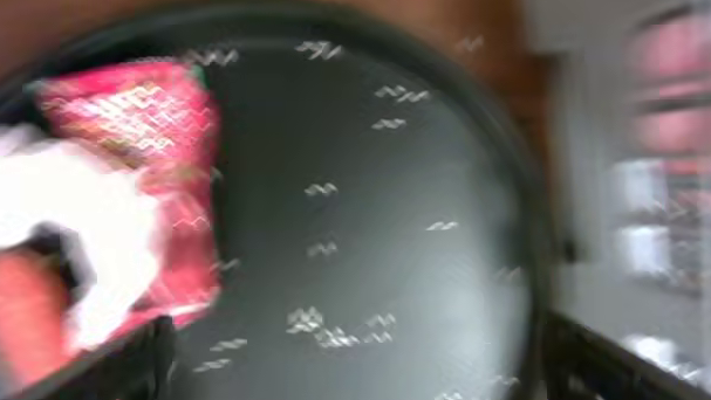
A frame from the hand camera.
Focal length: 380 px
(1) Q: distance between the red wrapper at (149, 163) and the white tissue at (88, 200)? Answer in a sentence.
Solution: The real-world distance between the red wrapper at (149, 163) and the white tissue at (88, 200) is approximately 0.028 m.
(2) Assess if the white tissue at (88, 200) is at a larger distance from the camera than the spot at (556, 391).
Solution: yep
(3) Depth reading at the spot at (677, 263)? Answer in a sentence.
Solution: Seen from the camera, the spot at (677, 263) lies at a depth of 0.208 m.
